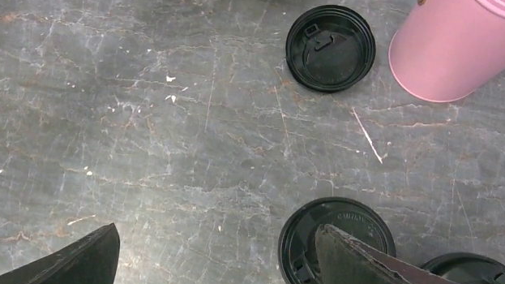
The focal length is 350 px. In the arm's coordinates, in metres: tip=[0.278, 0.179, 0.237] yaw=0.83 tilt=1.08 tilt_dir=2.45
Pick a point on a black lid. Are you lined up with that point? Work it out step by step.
Black lid: at (330, 39)
Going straight down, the gripper lands at: (237, 248)
Offset right in the image ≈ 0.103 m
Offset up in the image ≈ 0.223 m
Image right, in the arm's axes = (cos(yaw), sin(yaw)) = (cos(0.83), sin(0.83)) = (0.675, 0.738)
Image up, in the arm's axes = (-sin(yaw), cos(yaw)) = (-0.738, 0.675)
Move = offset right × image right + offset up × image up = 0.103 × (0.675, 0.738) + 0.223 × (-0.738, 0.675) = (-0.095, 0.227) m
Goal = tip + move = (0.278, 0.179) + (-0.095, 0.227) = (0.183, 0.406) m
Length of the move = √((-0.095)² + 0.227²) = 0.246 m
Lined up (within 0.02 m)? 0.246 ≥ 0.02, so no
